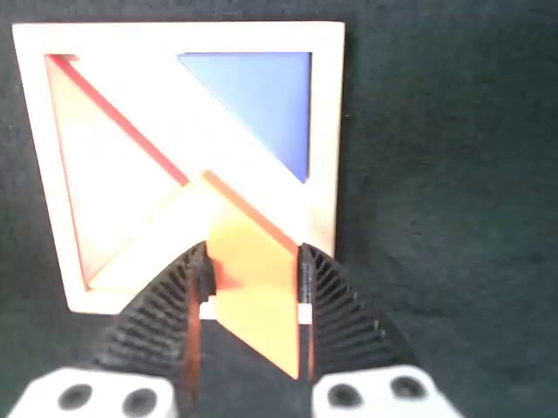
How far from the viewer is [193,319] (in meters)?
0.102

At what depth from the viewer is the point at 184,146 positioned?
0.162 m

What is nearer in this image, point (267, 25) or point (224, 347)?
point (267, 25)

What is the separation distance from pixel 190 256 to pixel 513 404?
177 mm

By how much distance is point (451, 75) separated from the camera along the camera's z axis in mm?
144

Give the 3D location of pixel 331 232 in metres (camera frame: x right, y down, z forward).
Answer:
(0.024, 0.012, 0.165)

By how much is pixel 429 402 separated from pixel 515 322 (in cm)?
12.9

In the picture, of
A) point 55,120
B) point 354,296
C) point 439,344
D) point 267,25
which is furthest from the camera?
point 439,344

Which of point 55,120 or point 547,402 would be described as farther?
point 547,402

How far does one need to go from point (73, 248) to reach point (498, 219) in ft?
0.599

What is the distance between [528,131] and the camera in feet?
0.484

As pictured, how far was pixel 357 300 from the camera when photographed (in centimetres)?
10.3

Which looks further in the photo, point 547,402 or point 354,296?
point 547,402

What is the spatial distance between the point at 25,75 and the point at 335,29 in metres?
0.120

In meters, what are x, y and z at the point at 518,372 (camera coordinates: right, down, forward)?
(0.114, 0.079, 0.184)

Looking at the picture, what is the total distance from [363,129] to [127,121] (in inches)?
3.71

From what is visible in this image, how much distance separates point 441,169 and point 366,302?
0.258ft

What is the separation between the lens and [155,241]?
177mm

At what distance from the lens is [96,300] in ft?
0.621

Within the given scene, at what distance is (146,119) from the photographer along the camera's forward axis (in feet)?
0.523

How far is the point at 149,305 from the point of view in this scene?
100 mm

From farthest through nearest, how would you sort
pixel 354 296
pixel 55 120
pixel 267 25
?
pixel 55 120 > pixel 267 25 > pixel 354 296

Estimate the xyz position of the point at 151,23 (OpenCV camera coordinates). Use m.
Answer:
(-0.045, -0.065, 0.145)
